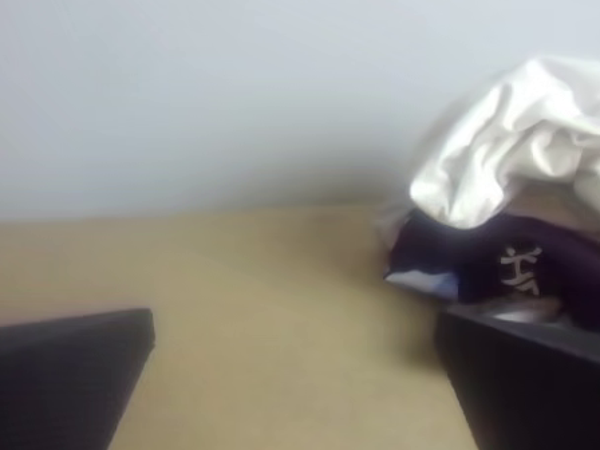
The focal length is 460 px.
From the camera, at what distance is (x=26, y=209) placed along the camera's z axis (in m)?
0.762

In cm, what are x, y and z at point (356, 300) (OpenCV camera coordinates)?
(4.6, 6.1, 36.9)

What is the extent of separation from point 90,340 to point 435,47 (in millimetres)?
624

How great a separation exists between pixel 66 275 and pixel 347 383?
33.8cm

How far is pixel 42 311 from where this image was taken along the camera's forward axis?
388 mm

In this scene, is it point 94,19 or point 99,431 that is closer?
point 99,431

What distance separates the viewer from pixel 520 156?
0.234 metres

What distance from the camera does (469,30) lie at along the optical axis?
1.886 feet

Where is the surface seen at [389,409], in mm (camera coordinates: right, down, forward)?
(53, 110, 255)

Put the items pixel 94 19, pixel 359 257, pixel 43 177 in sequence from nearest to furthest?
pixel 359 257 → pixel 94 19 → pixel 43 177

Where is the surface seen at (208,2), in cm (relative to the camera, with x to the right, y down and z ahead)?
(-13.1, -31.7, 59.2)

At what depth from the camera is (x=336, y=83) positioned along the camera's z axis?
62.7 centimetres

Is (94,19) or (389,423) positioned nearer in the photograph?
(389,423)

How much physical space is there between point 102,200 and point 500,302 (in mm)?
661

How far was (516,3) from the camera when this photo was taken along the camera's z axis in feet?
1.800

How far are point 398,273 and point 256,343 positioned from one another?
11.9 cm

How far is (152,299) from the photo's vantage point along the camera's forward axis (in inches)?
15.71

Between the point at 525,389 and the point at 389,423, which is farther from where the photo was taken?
the point at 389,423

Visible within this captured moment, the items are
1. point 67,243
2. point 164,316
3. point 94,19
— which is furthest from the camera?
point 94,19

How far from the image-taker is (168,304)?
0.391 meters

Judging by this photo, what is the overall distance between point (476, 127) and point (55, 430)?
242mm

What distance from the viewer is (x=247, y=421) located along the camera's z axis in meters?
0.259

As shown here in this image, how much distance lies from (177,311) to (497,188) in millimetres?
271
